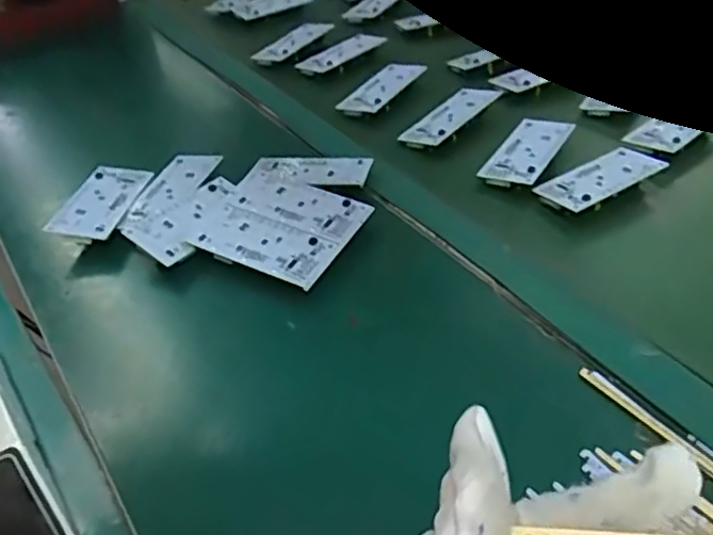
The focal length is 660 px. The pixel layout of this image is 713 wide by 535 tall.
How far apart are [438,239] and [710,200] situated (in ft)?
0.815

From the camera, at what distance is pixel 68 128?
3.703ft

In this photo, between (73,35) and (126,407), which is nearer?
(126,407)

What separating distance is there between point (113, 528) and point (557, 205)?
16.87 inches

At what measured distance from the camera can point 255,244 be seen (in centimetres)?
54.9

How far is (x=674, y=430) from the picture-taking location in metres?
0.397

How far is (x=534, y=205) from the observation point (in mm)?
580

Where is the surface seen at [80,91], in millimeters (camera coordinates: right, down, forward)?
(-455, -291, 1108)

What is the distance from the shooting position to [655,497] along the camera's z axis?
0.179 meters

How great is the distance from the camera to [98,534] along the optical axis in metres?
0.455

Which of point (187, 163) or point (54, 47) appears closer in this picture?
point (187, 163)

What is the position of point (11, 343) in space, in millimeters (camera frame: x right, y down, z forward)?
(-327, 72, 640)

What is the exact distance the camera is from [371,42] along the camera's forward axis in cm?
84.2

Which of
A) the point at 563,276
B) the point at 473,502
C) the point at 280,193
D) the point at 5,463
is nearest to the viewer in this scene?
the point at 473,502

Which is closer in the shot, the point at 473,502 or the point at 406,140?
the point at 473,502

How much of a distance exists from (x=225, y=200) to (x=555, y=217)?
29.1cm

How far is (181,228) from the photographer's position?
0.570 metres

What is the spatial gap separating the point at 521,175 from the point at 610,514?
1.486 ft

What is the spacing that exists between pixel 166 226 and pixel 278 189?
0.337 feet

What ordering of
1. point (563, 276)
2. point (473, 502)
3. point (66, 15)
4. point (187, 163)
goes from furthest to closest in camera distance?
1. point (66, 15)
2. point (187, 163)
3. point (563, 276)
4. point (473, 502)

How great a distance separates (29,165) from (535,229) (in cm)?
92.1

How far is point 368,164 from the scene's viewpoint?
630mm

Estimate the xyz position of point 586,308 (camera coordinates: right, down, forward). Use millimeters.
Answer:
(170, 30, 481)
